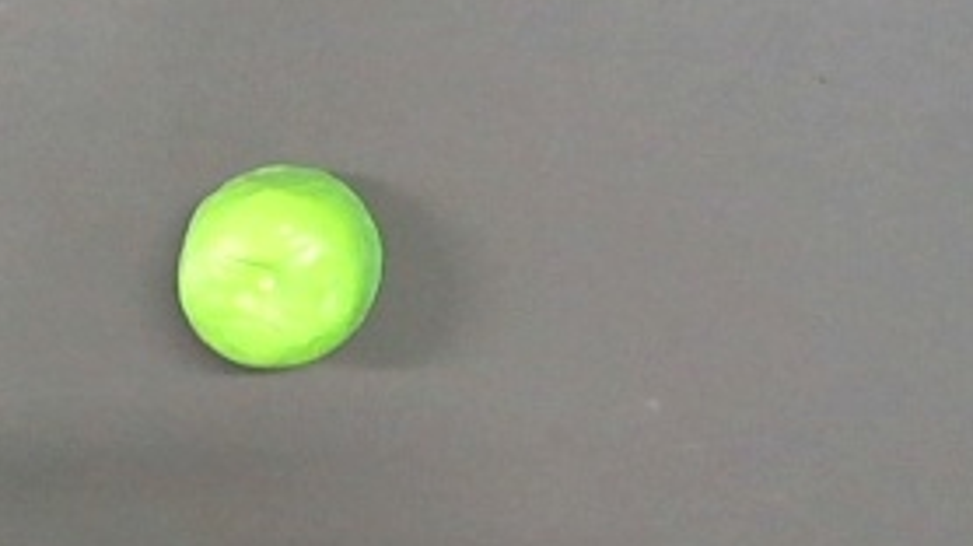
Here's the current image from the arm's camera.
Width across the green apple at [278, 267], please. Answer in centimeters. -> 8 cm
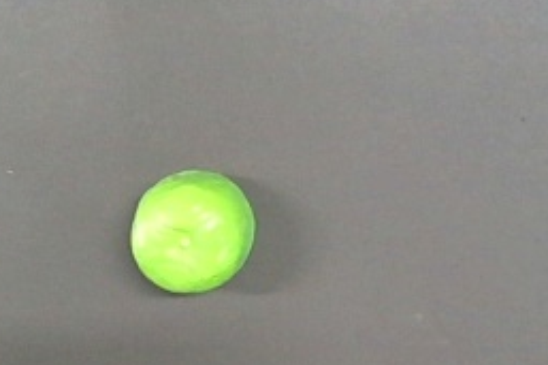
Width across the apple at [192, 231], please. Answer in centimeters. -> 8 cm
